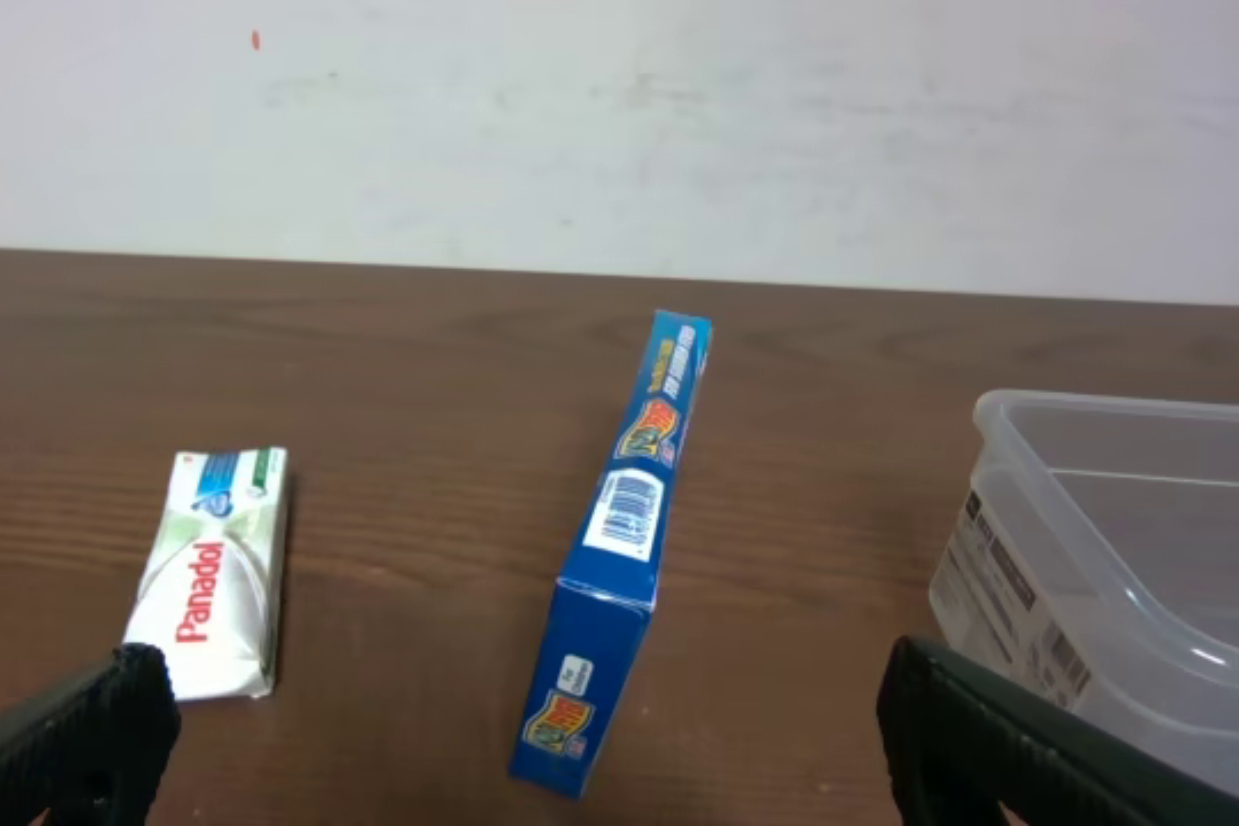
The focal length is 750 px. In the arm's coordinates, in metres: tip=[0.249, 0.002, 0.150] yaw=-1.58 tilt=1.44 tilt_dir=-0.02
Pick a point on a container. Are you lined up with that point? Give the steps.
Container: at (1084, 595)
Spot straight below the gripper: below the picture
Error right in the picture ≈ 0.178 m
Error up in the picture ≈ 0.095 m
Picture right, in the arm's axes = (cos(yaw), sin(yaw)) = (cos(-1.58), sin(-1.58)) = (-0.009, -1.000)
Picture up, in the arm's axes = (-sin(yaw), cos(yaw)) = (1.000, -0.009)
Move = error right × picture right + error up × picture up = 0.178 × (-0.009, -1.000) + 0.095 × (1.000, -0.009) = (0.093, -0.179) m
New position = tip + move = (0.249, 0.002) + (0.093, -0.179) = (0.342, -0.177) m
Length of the move = √(0.093² + (-0.179)²) = 0.202 m
Lined up (within 0.02 m)? 0.202 ≥ 0.02, so no
